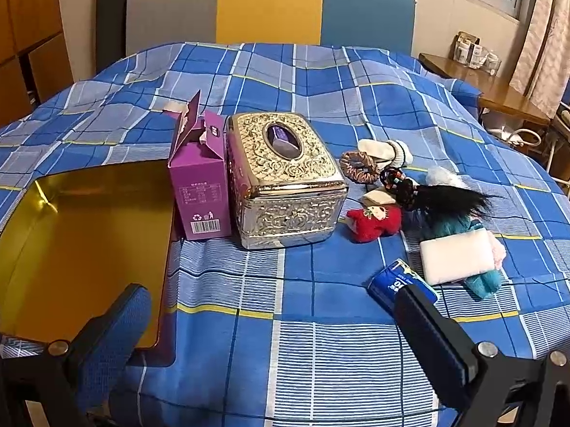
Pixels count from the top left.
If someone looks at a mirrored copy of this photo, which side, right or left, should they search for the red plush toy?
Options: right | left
left
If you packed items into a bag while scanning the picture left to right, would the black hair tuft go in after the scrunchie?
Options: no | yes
yes
